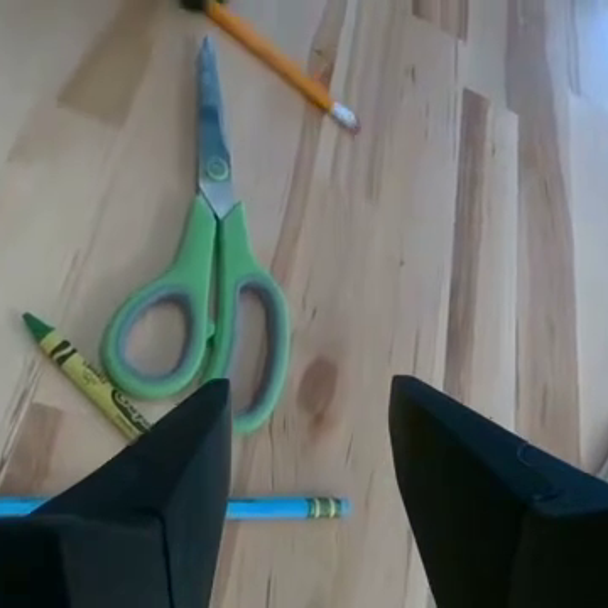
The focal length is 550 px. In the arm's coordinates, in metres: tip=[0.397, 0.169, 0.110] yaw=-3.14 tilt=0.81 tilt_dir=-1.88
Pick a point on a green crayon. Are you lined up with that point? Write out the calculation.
Green crayon: pixel (81, 370)
Where the gripper would land if lowered straight down: (191, 465)
Gap right in the picture: about -0.045 m
Gap up in the picture: about 0.031 m
Picture right, in the arm's axes = (cos(yaw), sin(yaw)) = (cos(-3.14), sin(-3.14)) = (-1.000, -0.002)
Picture up, in the arm's axes = (-sin(yaw), cos(yaw)) = (0.002, -1.000)
Move = gap right * picture right + gap up * picture up = -0.045 * (-1.000, -0.002) + 0.031 * (0.002, -1.000) = (0.045, -0.031) m
Target = tip + move = (0.397, 0.169) + (0.045, -0.031) = (0.442, 0.138) m
Length of the move = sqrt(0.045^2 + (-0.031)^2) = 0.055 m
Lined up (within 0.02 m)? 0.055 >= 0.02, so no
